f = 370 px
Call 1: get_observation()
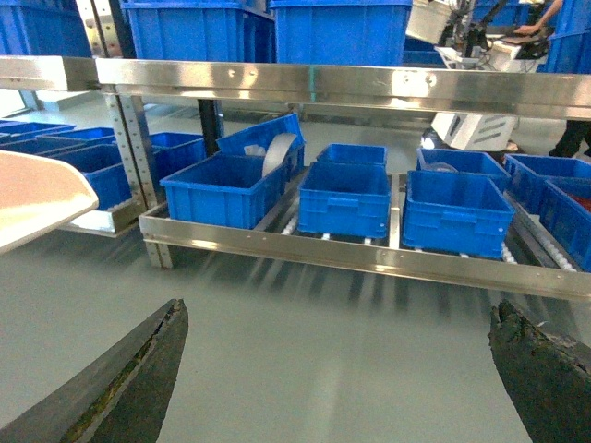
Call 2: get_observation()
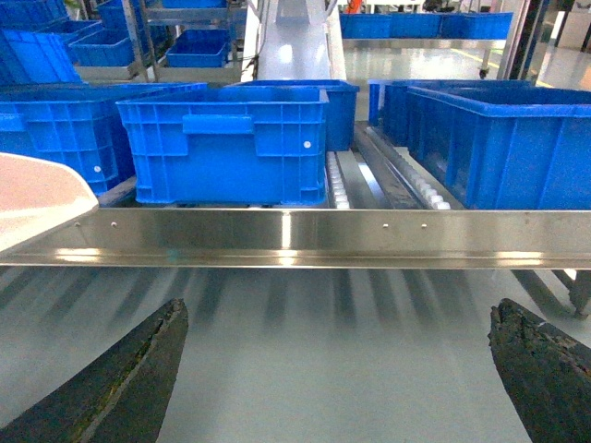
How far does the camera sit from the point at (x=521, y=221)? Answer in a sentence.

The point at (x=521, y=221) lies at roughly 54 cm from the camera.

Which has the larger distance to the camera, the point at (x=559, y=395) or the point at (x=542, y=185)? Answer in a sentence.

Between the point at (x=559, y=395) and the point at (x=542, y=185), the more distant from the lens is the point at (x=542, y=185).

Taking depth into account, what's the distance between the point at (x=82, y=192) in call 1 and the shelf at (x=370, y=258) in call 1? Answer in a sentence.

The segment joining the point at (x=82, y=192) in call 1 and the shelf at (x=370, y=258) in call 1 has a length of 101 cm.

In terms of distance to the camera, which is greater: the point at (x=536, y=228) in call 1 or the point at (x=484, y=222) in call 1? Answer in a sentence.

Between the point at (x=536, y=228) in call 1 and the point at (x=484, y=222) in call 1, the greater distance from the camera belongs to the point at (x=536, y=228) in call 1.

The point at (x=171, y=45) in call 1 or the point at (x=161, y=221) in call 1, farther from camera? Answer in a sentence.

In terms of distance to the camera, between the point at (x=171, y=45) in call 1 and the point at (x=161, y=221) in call 1 the larger belongs to the point at (x=161, y=221) in call 1.

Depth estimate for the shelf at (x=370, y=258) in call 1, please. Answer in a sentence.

Seen from the camera, the shelf at (x=370, y=258) in call 1 lies at a depth of 120 cm.

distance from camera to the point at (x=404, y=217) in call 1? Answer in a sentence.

From the lens, the point at (x=404, y=217) in call 1 is about 122 cm away.

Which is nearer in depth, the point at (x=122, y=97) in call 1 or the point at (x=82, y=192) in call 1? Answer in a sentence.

When the point at (x=122, y=97) in call 1 and the point at (x=82, y=192) in call 1 are compared by distance to the camera, the closer is the point at (x=82, y=192) in call 1.

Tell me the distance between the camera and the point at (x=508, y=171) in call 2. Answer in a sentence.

The distance from the camera to the point at (x=508, y=171) in call 2 comes out to 55 cm.

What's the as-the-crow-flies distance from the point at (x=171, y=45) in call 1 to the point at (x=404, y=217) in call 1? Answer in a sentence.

A straight line from the point at (x=171, y=45) in call 1 to the point at (x=404, y=217) in call 1 would be 89 cm long.

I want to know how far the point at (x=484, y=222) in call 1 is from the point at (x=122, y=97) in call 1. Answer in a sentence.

Taking depth into account, the point at (x=484, y=222) in call 1 and the point at (x=122, y=97) in call 1 are 122 cm apart.

